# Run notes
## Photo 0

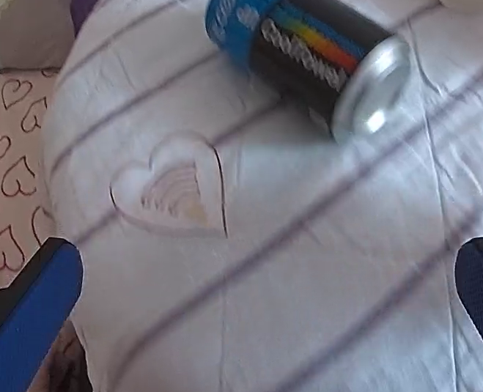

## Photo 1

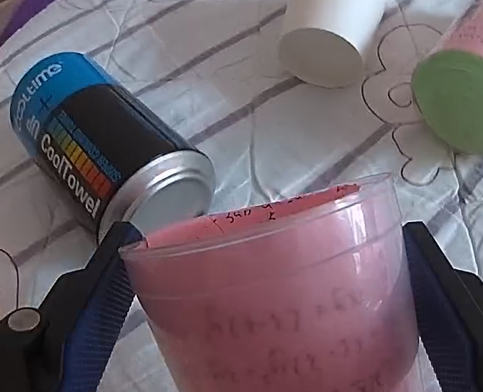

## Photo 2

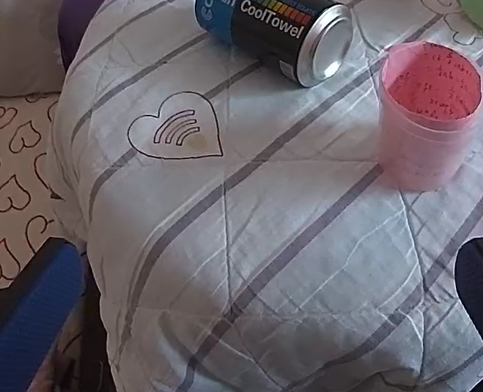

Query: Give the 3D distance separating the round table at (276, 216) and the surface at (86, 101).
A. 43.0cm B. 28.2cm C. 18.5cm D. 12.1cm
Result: C
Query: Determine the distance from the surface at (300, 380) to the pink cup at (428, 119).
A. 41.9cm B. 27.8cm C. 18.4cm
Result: C
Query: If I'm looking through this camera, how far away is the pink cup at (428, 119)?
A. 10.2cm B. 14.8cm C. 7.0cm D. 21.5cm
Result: D
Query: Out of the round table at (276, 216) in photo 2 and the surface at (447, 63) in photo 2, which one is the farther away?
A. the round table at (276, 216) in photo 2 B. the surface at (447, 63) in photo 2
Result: A
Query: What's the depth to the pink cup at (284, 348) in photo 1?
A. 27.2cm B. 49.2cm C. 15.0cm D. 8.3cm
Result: D
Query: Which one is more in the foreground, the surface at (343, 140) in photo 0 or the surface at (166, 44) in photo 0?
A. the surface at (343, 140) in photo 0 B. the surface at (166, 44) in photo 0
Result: A
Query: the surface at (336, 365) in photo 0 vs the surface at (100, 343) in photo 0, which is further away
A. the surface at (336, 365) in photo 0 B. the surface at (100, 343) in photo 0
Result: B
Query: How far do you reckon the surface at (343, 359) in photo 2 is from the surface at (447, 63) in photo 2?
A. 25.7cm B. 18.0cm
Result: B
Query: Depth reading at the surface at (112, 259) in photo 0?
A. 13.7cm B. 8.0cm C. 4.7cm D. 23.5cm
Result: D
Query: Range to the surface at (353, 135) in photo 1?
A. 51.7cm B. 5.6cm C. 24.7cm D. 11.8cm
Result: C
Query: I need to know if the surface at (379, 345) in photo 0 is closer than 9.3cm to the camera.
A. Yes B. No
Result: B
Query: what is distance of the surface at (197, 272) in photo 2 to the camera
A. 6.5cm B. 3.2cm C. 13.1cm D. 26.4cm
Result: D
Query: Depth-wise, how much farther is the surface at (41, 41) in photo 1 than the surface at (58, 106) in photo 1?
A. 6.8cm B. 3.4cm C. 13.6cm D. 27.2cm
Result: C
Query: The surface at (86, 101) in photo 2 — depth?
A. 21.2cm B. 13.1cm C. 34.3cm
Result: C
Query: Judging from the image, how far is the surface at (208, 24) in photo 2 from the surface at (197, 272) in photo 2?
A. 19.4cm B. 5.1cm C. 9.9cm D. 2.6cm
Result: A
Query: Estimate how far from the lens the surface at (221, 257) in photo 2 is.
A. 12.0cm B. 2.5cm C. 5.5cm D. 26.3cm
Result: D
